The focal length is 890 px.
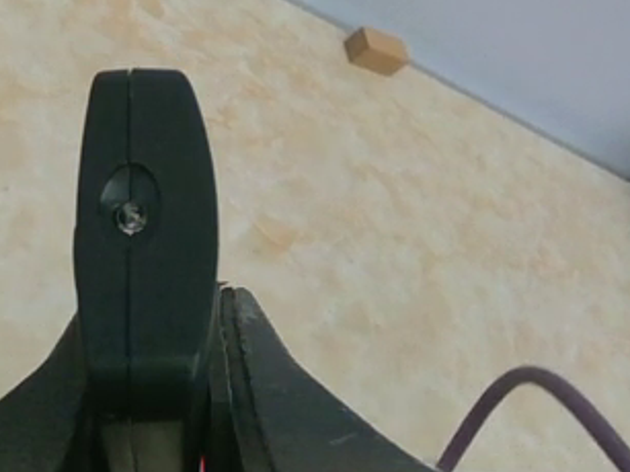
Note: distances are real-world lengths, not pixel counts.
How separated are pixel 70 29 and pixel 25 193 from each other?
14.0 cm

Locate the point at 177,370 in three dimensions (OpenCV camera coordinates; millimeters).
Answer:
(-13, 13, 84)

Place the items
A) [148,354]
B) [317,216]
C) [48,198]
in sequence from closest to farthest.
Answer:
[148,354], [48,198], [317,216]

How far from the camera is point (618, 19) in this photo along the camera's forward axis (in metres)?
0.868

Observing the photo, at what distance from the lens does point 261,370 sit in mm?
116

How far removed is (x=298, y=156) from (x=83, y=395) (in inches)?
22.23

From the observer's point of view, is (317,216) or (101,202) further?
(317,216)

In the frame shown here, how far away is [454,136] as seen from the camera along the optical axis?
0.829 metres

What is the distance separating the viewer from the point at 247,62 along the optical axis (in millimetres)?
671

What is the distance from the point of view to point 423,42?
0.857 metres

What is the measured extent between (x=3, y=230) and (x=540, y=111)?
0.654 m

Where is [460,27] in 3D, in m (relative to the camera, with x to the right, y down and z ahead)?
(0.132, -0.195, 0.850)

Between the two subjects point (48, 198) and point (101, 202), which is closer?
point (101, 202)

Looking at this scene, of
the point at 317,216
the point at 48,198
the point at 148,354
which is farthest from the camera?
the point at 317,216

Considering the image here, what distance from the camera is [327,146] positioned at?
69.0 cm

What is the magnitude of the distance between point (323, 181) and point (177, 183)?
58.0 centimetres

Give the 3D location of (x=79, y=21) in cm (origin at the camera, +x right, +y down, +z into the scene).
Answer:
(-15.7, -14.3, 56.8)

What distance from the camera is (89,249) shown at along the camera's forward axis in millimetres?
84

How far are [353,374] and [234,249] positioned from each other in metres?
0.113

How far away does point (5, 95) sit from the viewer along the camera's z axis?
49.6 centimetres

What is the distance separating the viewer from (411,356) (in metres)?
0.640

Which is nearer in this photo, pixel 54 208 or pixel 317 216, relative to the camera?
pixel 54 208

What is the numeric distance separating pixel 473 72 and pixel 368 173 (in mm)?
245
